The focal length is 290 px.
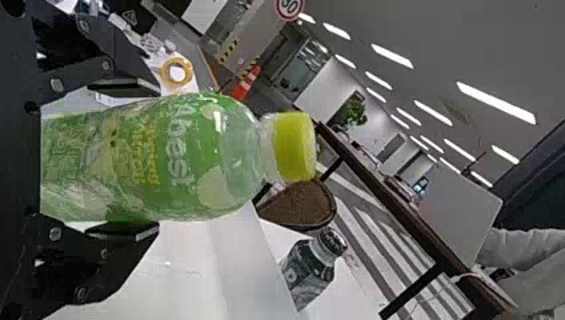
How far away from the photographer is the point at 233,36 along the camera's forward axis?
770.8 cm

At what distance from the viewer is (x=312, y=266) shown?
35.6cm

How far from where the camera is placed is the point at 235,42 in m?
7.626

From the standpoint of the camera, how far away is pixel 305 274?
352mm

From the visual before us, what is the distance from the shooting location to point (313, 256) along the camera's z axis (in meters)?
0.362

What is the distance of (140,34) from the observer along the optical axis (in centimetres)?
142.7

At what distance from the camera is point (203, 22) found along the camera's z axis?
978.0cm

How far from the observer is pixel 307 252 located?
0.367 meters
